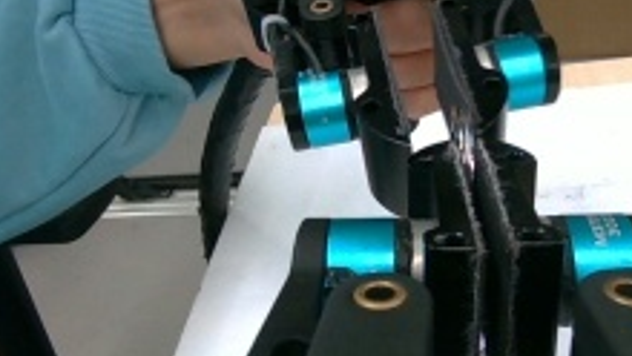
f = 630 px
* **depth reading for point (76, 21) (millimeters):** 307
* **point (18, 113) camera depth (millimeters):** 329
* **point (297, 30) z distance from camera (millimeters):** 156
* **closest between point (619, 133) and point (185, 211):** point (619, 133)
* **estimated depth of point (176, 162) (millimeters):** 2065
* **true distance point (176, 162) to point (185, 211) (millimeters):** 280
